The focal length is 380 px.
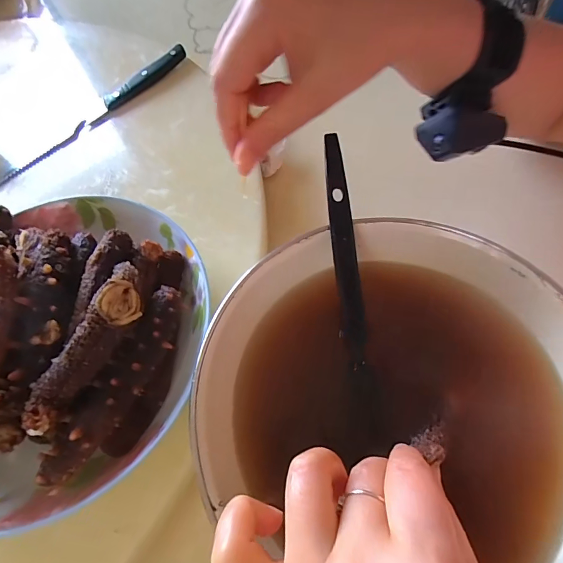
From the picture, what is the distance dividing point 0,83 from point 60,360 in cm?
55.3

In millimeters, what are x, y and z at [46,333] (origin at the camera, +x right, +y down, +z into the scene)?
(-121, 27, 202)

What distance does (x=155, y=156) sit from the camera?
33.9cm

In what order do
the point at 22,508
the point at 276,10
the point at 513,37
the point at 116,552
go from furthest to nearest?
the point at 513,37 > the point at 116,552 > the point at 22,508 > the point at 276,10

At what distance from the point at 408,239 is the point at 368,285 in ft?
0.133

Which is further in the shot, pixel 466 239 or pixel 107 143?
pixel 107 143

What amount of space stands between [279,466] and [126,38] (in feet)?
1.527

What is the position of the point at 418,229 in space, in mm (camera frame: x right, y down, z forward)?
(83, -32, 230)

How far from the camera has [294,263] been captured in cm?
23.7

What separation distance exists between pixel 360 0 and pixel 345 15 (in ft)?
0.034

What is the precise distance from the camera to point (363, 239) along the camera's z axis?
242mm

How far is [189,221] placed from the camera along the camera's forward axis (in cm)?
30.3

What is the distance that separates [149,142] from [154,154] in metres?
0.017

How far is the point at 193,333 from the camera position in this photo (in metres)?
0.236

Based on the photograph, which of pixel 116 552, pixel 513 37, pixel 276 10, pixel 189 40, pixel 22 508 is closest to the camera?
pixel 276 10

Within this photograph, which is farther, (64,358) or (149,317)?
(149,317)

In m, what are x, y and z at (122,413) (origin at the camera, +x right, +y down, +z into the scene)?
(-0.079, 0.066, 0.197)

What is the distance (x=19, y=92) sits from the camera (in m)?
0.509

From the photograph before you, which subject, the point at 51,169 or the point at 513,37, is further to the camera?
the point at 51,169

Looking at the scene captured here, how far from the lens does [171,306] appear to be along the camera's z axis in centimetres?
21.9

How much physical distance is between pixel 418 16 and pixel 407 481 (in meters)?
0.220

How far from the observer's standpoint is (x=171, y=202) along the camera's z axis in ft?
1.030

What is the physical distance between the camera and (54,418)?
185 millimetres
